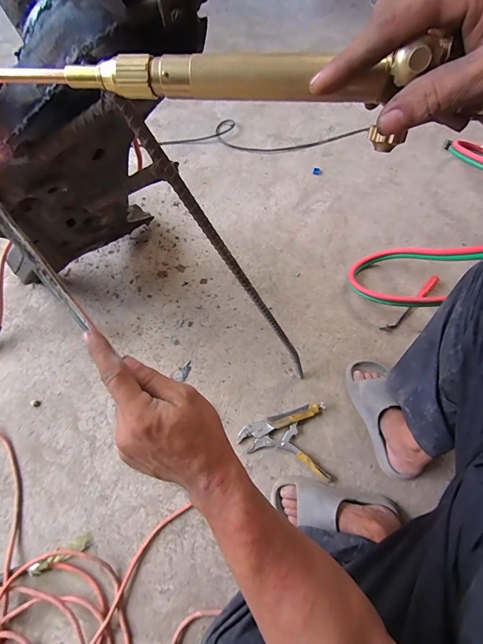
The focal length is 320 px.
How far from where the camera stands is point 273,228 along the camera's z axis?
99.0 centimetres

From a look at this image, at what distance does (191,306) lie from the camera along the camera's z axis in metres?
0.91

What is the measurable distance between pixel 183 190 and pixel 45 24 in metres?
0.17

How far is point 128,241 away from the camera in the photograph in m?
1.00

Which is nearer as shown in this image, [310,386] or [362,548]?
[362,548]

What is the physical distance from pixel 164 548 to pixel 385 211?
105.7 centimetres

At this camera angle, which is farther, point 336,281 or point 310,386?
point 336,281

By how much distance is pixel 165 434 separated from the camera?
25.7 cm

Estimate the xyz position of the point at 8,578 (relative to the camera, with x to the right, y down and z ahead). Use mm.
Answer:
(-477, 527, 665)

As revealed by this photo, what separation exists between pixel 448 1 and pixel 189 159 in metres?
1.04

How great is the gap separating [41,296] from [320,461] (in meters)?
0.88

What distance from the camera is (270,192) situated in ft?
3.40

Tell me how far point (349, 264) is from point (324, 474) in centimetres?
56.3

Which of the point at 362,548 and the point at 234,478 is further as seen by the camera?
the point at 362,548

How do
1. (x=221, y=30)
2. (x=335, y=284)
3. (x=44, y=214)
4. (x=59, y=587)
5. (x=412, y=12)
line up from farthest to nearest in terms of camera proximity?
(x=221, y=30)
(x=335, y=284)
(x=59, y=587)
(x=44, y=214)
(x=412, y=12)

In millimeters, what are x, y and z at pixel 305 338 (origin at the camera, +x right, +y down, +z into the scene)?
(170, 43, 855)

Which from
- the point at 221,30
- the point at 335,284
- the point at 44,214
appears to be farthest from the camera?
the point at 221,30

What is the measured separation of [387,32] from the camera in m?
0.17

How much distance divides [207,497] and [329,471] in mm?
546

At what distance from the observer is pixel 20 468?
777 millimetres

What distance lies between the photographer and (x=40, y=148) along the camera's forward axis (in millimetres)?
319

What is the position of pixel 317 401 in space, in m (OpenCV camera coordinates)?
(0.186, 0.193, 0.789)

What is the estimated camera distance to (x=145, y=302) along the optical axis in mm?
921
